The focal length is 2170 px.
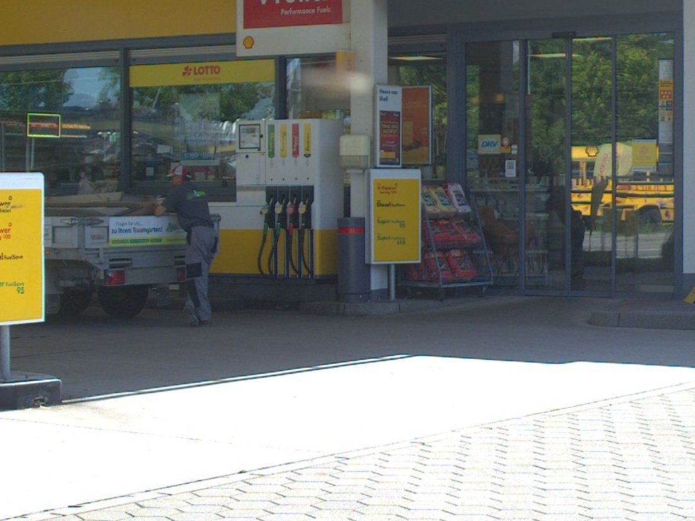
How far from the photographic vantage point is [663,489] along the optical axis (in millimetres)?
10611

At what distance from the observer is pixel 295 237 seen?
2371 cm

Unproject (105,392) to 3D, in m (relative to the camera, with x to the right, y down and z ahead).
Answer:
(-1.70, 0.92, 15.24)

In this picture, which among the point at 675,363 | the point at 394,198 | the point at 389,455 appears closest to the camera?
the point at 389,455

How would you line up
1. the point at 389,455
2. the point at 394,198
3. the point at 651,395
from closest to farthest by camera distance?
the point at 389,455 < the point at 651,395 < the point at 394,198

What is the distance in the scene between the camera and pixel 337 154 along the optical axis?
76.6 ft

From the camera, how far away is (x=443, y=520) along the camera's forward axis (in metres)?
9.91

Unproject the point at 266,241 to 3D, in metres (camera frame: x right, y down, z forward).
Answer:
(-0.89, -0.21, 23.94)

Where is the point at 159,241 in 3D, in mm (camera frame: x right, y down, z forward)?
(-1850, -183, 21426)

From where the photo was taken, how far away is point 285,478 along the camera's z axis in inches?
436

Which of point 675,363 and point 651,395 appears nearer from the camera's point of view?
point 651,395

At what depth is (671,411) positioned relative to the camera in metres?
13.9

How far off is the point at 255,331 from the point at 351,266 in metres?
3.13

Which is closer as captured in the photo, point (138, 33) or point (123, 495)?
point (123, 495)

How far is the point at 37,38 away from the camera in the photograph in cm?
2773

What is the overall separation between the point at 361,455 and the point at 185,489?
1.43 metres

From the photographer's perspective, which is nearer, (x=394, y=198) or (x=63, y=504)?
(x=63, y=504)

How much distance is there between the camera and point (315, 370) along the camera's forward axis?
16756 millimetres

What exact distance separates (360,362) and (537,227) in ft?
31.7

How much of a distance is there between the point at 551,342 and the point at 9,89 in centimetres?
1212

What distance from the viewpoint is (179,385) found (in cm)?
1568

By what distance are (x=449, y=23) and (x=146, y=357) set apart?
307 inches

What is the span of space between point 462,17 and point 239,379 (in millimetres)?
8758
